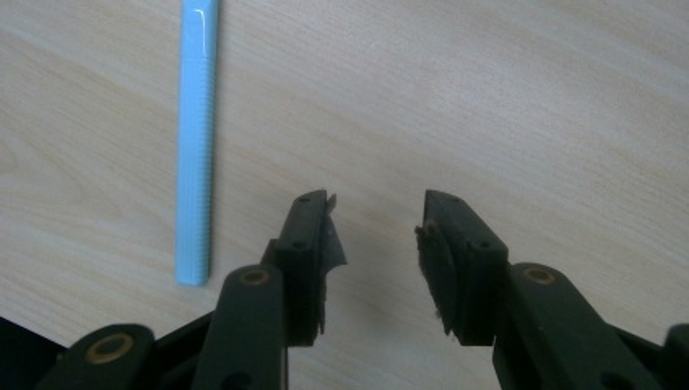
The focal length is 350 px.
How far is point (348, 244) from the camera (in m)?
0.146
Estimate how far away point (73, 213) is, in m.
0.153
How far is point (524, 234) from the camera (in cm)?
14.0
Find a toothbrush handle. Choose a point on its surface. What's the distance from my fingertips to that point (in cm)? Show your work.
Where the fingertips would meet: at (371, 215), depth ≈ 11.2 cm
Toothbrush handle: at (197, 138), depth ≈ 13.7 cm
Ahead = object depth − fingertip depth = 13.7 − 11.2 = 2.5 cm
Right of the fingertips ≈ -6.6 cm
Down from the fingertips ≈ -2.8 cm
Distance = √(ahead² + right² + down²) = √(2.5² + (-6.6)² + (-2.8)²) = 7.6 cm
